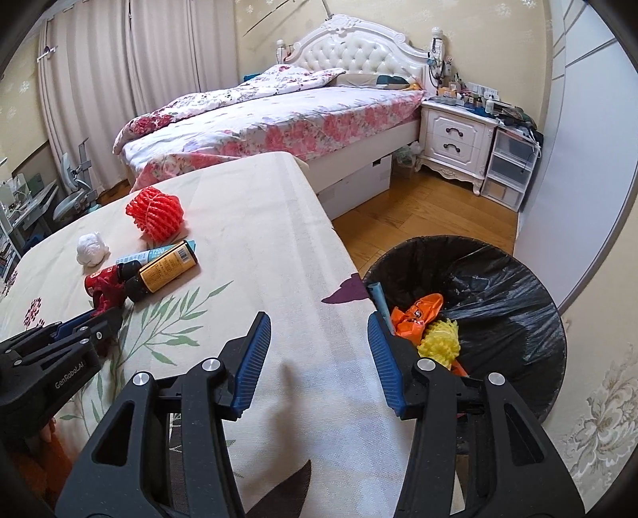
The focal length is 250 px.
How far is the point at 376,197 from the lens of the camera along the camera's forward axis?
1447 millimetres

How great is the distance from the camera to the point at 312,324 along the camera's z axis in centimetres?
15.1

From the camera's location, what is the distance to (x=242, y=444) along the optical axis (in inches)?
3.83

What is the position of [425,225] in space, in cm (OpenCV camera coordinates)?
(56.6, -17.0, 123.7)

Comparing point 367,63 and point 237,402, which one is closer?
point 237,402

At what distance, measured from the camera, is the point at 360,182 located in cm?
127.9

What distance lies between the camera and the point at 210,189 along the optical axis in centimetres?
30.3

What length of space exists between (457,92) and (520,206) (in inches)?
37.54

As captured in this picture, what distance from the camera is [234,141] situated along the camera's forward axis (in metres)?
0.631

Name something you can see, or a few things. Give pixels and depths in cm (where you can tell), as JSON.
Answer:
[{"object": "black plastic bag", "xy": [499, 287], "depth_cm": 27.1}, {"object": "yellow foam net", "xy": [439, 339]}, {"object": "orange wrapper", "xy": [415, 311], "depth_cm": 28.6}]

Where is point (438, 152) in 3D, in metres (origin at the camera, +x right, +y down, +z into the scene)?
(0.835, -0.738, 1.476)

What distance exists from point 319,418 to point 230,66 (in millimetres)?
3520

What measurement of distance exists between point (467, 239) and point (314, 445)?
1.042 feet

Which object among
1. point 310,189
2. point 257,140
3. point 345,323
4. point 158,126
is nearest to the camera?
point 345,323

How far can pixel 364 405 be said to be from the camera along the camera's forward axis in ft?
0.367

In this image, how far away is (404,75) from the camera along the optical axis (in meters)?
1.518

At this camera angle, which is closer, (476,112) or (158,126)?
(158,126)

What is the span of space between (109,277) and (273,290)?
0.155 meters
